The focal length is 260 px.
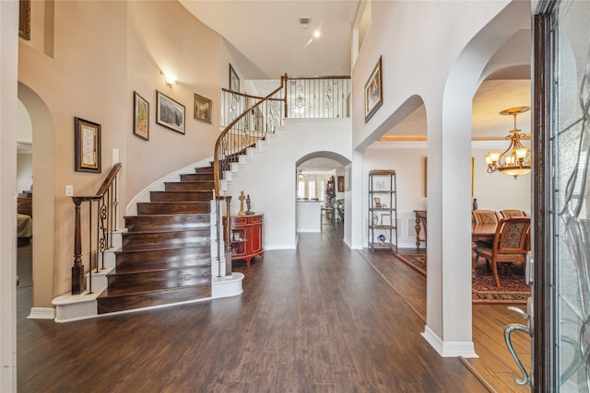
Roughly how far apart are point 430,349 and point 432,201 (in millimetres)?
1212

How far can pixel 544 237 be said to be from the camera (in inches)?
29.8

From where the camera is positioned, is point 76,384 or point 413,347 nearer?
point 76,384

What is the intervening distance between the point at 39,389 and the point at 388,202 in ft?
20.0

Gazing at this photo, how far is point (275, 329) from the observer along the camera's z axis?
7.92ft

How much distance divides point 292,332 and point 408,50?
9.80 ft

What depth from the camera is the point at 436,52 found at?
6.87 feet

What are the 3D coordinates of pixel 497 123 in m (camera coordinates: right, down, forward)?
(3.47, -1.25, 4.42)

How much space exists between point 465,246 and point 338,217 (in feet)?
34.5

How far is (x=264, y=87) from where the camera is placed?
9.59m

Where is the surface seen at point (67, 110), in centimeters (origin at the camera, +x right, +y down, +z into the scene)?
(-249, -94, 282)

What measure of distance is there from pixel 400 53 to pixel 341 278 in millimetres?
3025

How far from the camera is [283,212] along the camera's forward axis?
229 inches

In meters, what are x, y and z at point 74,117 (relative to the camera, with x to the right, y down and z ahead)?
(-2.48, -0.89, 2.89)

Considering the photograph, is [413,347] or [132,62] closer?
[413,347]

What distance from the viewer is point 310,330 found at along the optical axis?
7.81 ft

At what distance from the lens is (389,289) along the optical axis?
342 centimetres

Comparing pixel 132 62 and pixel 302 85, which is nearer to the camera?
pixel 132 62

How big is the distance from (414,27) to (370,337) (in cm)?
293

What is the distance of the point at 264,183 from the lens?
229 inches

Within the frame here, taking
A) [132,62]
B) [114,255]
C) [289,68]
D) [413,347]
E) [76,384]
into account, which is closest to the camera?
[76,384]

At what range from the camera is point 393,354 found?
203 cm

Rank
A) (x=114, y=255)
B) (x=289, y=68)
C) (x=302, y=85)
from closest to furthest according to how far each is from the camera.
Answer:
(x=114, y=255) < (x=289, y=68) < (x=302, y=85)
